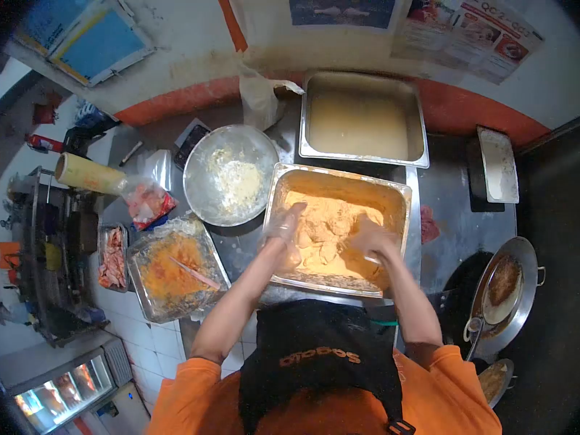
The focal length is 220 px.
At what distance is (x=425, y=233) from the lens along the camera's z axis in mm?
761

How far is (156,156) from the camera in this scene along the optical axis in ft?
2.121

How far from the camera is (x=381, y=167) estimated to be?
609mm

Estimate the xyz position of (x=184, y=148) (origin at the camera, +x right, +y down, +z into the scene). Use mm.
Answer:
(-347, -225, 642)

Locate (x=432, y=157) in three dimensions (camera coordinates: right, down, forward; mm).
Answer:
(611, -258, 787)

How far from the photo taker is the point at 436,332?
0.304 meters

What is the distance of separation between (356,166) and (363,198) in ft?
0.322

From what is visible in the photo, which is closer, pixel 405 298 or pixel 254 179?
pixel 405 298

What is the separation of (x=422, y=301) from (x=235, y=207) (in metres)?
0.526

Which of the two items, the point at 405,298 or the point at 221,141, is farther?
the point at 221,141

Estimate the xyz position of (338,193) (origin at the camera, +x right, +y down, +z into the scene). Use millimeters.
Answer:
(131, -66, 596)

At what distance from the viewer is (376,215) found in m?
0.598

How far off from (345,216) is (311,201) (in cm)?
10.0

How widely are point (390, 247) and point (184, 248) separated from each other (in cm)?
57.3

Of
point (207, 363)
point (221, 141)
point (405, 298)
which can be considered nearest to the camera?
point (207, 363)

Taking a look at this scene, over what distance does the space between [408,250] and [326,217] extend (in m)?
0.266

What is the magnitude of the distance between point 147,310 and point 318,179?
2.351ft

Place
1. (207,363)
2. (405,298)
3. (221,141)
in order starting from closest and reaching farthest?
(207,363)
(405,298)
(221,141)

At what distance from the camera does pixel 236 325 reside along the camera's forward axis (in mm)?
366

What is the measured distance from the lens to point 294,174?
1.853 ft

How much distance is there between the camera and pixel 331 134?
588 millimetres

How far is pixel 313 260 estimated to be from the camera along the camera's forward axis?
0.575m

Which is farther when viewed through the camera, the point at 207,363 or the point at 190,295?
the point at 190,295
